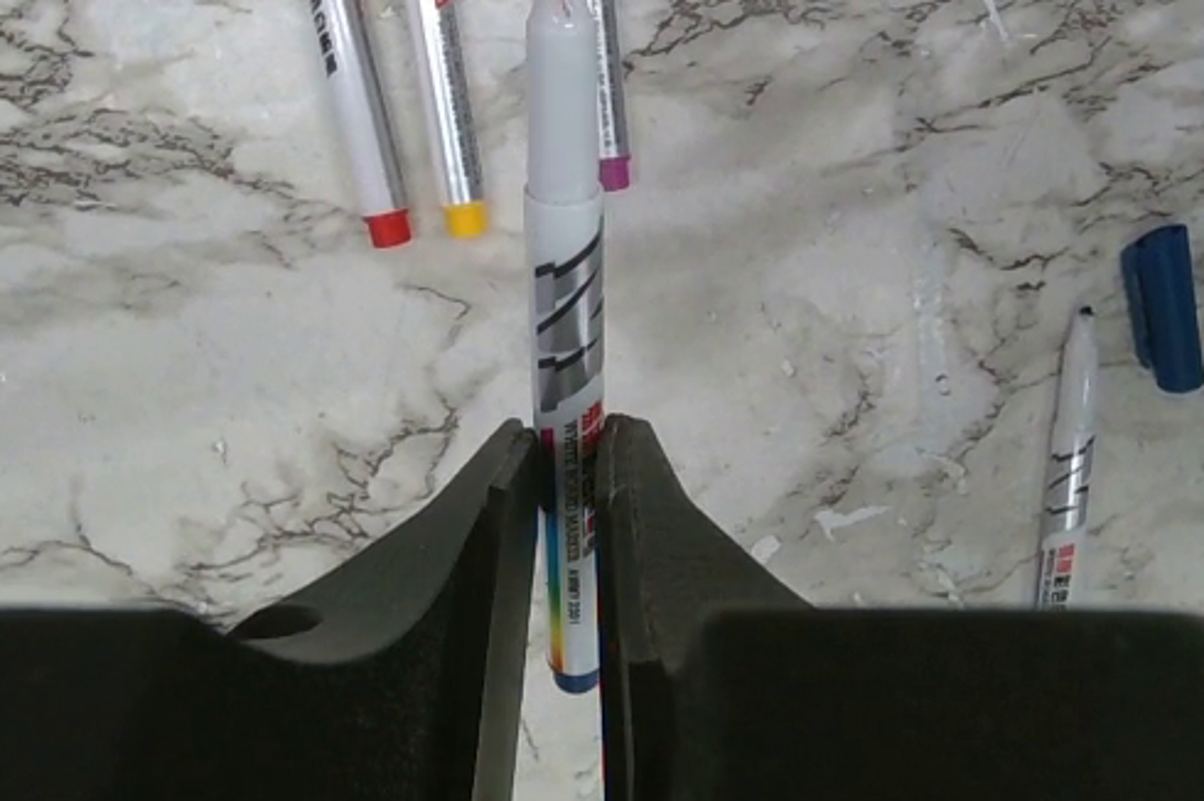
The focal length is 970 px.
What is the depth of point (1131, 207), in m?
0.235
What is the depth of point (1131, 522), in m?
0.257
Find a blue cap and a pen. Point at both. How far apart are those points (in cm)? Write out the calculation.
Blue cap: at (1156, 264), depth ≈ 22.9 cm
Pen: at (561, 38), depth ≈ 10.7 cm
Offset in the image plane ≈ 13.7 cm
Depth offset = 22.9 − 10.7 = 12.2 cm
Straight-line distance = √(offset in the image plane² + depth offset²) = √(13.7² + 12.2²) = 18.3 cm
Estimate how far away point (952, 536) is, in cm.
25.3
